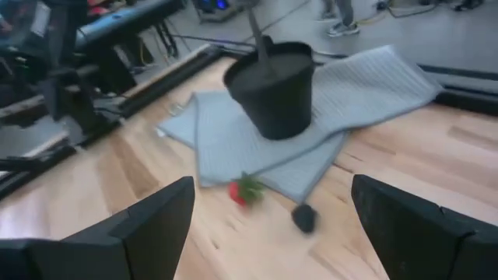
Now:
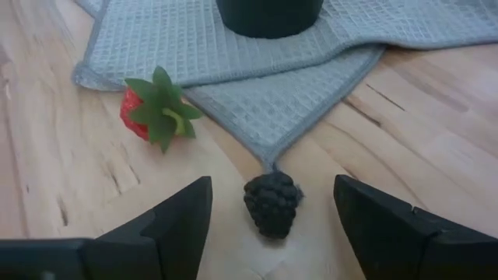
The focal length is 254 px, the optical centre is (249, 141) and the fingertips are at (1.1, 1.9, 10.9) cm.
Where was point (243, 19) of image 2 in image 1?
[272, 131]
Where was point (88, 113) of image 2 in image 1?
[208, 199]
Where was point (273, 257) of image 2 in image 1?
[310, 242]
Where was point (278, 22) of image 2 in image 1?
[290, 130]
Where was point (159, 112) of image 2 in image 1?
[246, 190]
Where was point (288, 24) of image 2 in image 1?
[295, 127]
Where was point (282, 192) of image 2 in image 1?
[306, 212]
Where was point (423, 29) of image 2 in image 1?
[369, 112]
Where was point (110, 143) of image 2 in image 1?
[224, 211]
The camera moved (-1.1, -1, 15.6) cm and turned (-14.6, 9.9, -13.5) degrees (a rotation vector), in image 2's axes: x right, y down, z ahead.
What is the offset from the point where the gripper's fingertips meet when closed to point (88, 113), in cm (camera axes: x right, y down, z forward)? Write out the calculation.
In image 1: (208, 199)
Lens distortion: small
Corrected for the turn = (208, 199) rotated by (14.6, -9.9, 13.5) degrees = (157, 118)
Disparity in x = 157 - 88 = 69 px
Pixels from centre = 157 - 249 = -92 px
Depth = (focal length * move right - pixels from centre * move ahead) / disparity = (254 * (-1.1) - (-92) * 15.6) / 69 = (-279.4 - (-1435.2)) / 69 = 1155.8 / 69 = 16.8 cm
Right of the camera ≈ -10.8 cm
Down from the camera ≈ -1.9 cm
Offset = (right, down, depth) - fingertips = (-10.8, -1.9, 16.8) - (1.1, 1.9, 10.9) = (-11.9, -3.8, 5.9) cm
Between the fingers? no
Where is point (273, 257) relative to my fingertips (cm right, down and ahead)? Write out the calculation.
In image 1: (310, 242)
Lens distortion: small
Corrected for the turn = (310, 242) rotated by (14.6, -9.9, 13.5) degrees = (247, 177)
Disparity in y = 177 - 257 = -80 px
Pixels from centre = 177 - 141 = 36 px
Depth = (focal length * move down - pixels from centre * move ahead) / disparity = (254 * (-1) - 36 * 15.6) / (-80) = (-254 - 561.6) / (-80) = -815.6 / (-80) = 10.2 cm
Right of the camera = (x - centre x) * depth / focal length = (273 - 249) * 10.2 / 254 = 1.0 cm
Down from the camera = (y - centre y) * depth / focal length = (257 - 141) * 10.2 / 254 = 4.7 cm
Offset = (right, down, depth) - fingertips = (1.0, 4.7, 10.2) - (1.1, 1.9, 10.9) = (-0.1, 2.8, -0.7) cm
Between the fingers? no
